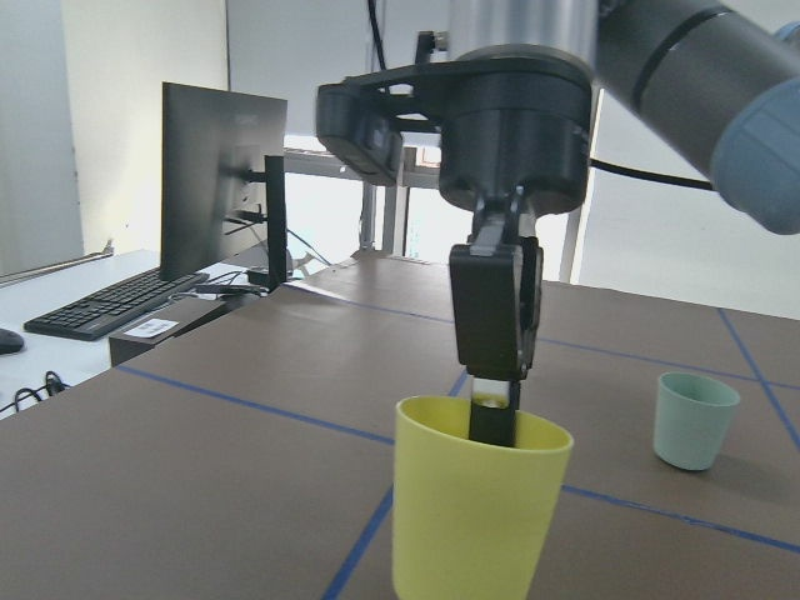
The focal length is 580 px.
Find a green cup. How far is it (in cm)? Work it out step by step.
Position in the image: (695, 405)
Opposite edges: (686, 469), (701, 377)
Span in the image = sqrt((701 - 686)^2 + (469 - 377)^2) = 93 px
Physical span ≈ 9.9 cm
Depth = focal length * physical span / span in the image = 580 * 9.9 / 93 = 61.7 cm
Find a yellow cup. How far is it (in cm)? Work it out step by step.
Position in the image: (473, 500)
Opposite edges: (394, 497), (555, 501)
Span in the image = sqrt((555 - 394)^2 + (501 - 497)^2) = 161 px
Physical span ≈ 7.6 cm
Depth = focal length * physical span / span in the image = 580 * 7.6 / 161 = 27.4 cm
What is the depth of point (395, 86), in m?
0.300
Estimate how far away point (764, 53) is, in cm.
30.6
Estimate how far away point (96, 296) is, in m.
1.143
